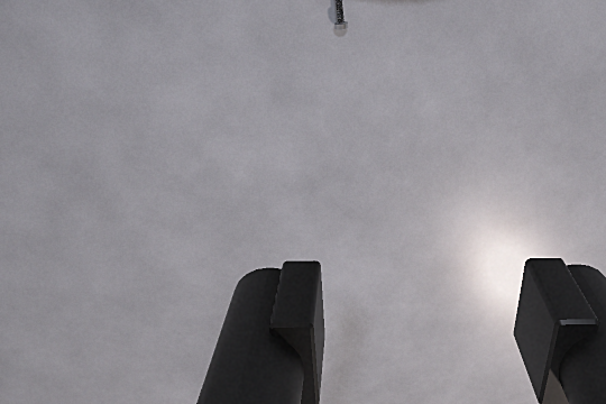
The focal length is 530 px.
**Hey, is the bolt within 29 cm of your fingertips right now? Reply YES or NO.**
YES

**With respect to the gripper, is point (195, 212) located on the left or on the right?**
Confirmed: left.

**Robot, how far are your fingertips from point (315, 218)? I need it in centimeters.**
Roughly 26.9 cm.

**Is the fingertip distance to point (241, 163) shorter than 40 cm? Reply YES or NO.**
YES

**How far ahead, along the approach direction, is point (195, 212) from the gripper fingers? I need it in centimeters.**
Around 22.6 cm to go.

